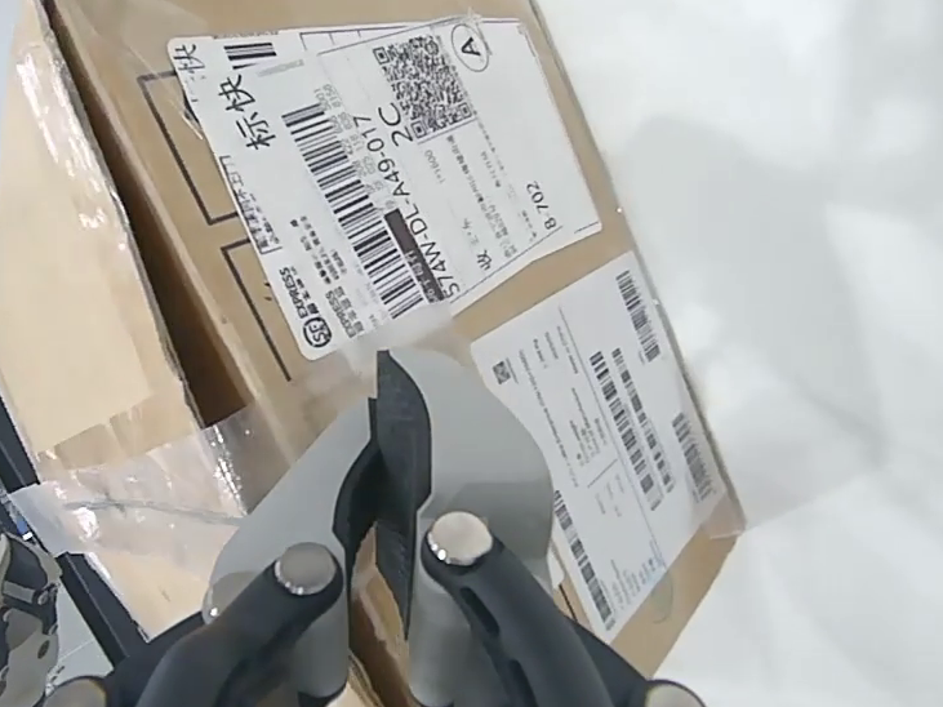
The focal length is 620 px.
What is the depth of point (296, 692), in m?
0.08
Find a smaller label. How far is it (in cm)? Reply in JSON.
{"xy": [588, 368], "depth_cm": 19.6}
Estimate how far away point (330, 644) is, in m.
0.08
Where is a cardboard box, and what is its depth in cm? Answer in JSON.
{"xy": [256, 155], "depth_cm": 13.0}
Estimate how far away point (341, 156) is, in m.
0.14
